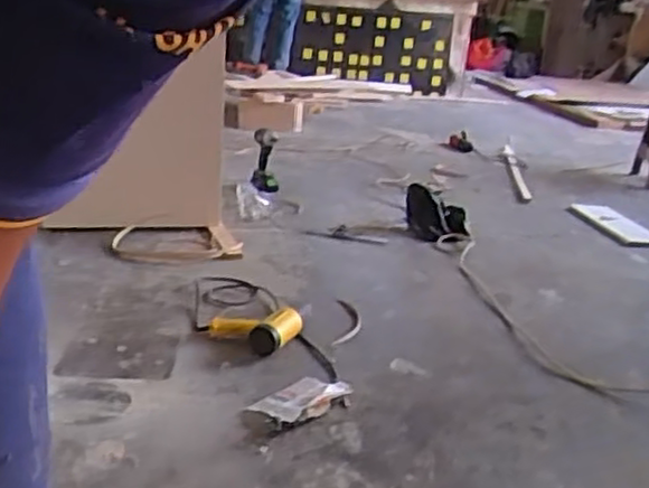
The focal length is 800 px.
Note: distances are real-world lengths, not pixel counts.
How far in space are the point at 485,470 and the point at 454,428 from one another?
19.3cm

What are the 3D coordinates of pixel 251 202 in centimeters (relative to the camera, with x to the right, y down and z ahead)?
(-25.7, -14.7, 280.8)

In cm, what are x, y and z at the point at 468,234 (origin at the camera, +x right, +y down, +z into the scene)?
(46.6, -3.1, 259.8)

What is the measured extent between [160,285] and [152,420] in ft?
2.105

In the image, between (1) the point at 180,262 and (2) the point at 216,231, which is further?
(2) the point at 216,231

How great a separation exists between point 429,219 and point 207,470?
4.990ft

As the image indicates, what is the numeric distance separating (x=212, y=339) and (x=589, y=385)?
0.802m

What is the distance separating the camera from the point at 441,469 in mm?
1351

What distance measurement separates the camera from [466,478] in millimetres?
1428

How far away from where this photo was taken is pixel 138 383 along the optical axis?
61.13 inches

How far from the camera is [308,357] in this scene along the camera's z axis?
1.727 meters

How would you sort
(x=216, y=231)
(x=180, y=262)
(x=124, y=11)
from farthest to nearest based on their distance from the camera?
(x=216, y=231) → (x=180, y=262) → (x=124, y=11)

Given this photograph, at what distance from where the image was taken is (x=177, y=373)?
1629mm

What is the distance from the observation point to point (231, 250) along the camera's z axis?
232.2 centimetres

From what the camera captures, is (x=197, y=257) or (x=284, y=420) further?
(x=197, y=257)

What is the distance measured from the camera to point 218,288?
2.031 meters

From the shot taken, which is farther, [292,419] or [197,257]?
[197,257]

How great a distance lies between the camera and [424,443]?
56.36 inches

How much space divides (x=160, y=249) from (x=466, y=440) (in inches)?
45.62

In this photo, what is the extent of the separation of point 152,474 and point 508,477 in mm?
597

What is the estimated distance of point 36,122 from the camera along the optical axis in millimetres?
239

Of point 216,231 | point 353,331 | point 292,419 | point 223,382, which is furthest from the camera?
point 216,231

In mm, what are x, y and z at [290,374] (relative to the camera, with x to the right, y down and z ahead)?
(-71, 271, 1661)
